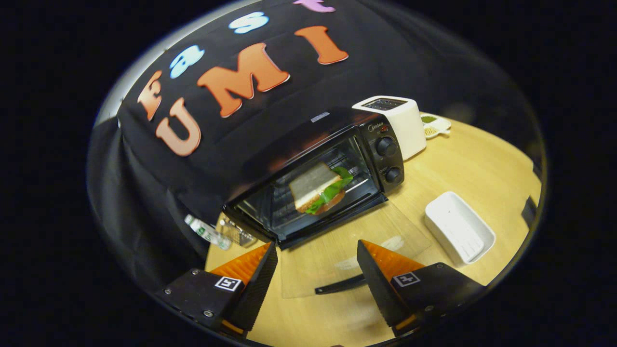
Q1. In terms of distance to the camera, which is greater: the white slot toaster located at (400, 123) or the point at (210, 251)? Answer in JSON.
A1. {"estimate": "point at (210, 251)"}

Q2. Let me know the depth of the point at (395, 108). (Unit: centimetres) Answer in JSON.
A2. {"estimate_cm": 29.5}

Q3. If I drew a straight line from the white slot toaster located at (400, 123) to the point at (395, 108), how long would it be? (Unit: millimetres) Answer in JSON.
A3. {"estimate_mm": 42}

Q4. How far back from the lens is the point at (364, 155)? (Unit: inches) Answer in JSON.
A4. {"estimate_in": 9.8}

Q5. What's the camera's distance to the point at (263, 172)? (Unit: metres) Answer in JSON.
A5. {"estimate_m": 0.248}

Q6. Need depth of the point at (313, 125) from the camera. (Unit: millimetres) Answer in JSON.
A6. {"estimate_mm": 329}

